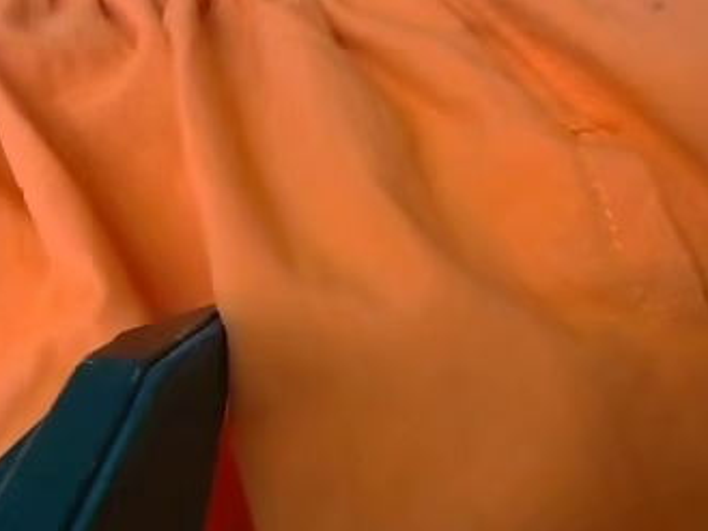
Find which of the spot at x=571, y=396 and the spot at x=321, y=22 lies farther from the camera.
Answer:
The spot at x=321, y=22.
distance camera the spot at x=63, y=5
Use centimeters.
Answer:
Around 13 centimetres.
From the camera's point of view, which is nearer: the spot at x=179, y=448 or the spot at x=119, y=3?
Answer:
The spot at x=179, y=448.
